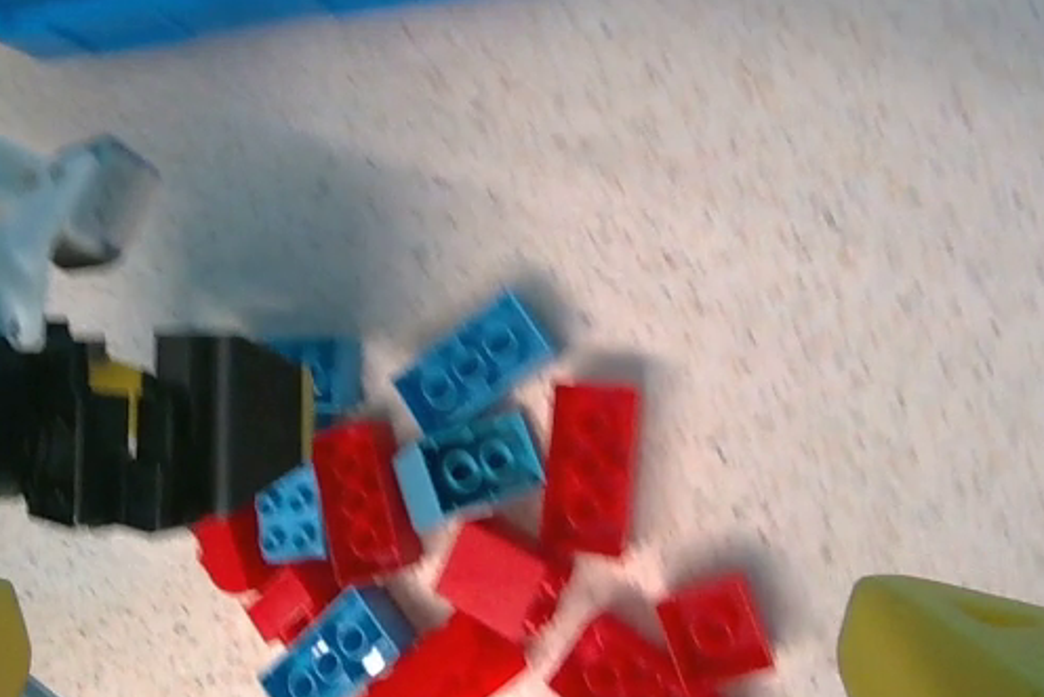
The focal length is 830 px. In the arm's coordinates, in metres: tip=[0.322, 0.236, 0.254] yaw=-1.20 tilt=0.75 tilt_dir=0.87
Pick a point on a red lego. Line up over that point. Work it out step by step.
Red lego: at (594, 434)
Spot straight below the gripper: (693, 509)
Gap right in the picture ≈ -0.032 m
Gap up in the picture ≈ 0.028 m
Picture right, in the arm's axes = (cos(yaw), sin(yaw)) = (cos(-1.20), sin(-1.20)) = (0.362, -0.932)
Picture up, in the arm's axes = (-sin(yaw), cos(yaw)) = (0.932, 0.362)
Move = gap right · picture right + gap up · picture up = -0.032 · (0.362, -0.932) + 0.028 · (0.932, 0.362) = (0.015, 0.040) m
Goal = tip + move = (0.322, 0.236) + (0.015, 0.040) = (0.337, 0.276) m
Distance to move = √(0.015² + 0.040²) = 0.043 m
Lined up already (within 0.02 m)? 0.043 ≥ 0.02, so no
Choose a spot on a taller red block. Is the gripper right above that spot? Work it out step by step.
Taller red block: at (369, 533)
Spot straight below the gripper: (693, 509)
Gap right in the picture ≈ -0.127 m
Gap up in the picture ≈ -0.011 m
Picture right, in the arm's axes = (cos(yaw), sin(yaw)) = (cos(-1.20), sin(-1.20)) = (0.362, -0.932)
Picture up, in the arm's axes = (-sin(yaw), cos(yaw)) = (0.932, 0.362)
Move = gap right · picture right + gap up · picture up = -0.127 · (0.362, -0.932) + (-0.011) · (0.932, 0.362) = (-0.056, 0.114) m
Goal = tip + move = (0.322, 0.236) + (-0.056, 0.114) = (0.266, 0.350) m
Distance to move = √((-0.056)² + 0.114²) = 0.127 m
Lined up (within 0.02 m)? 0.127 ≥ 0.02, so no
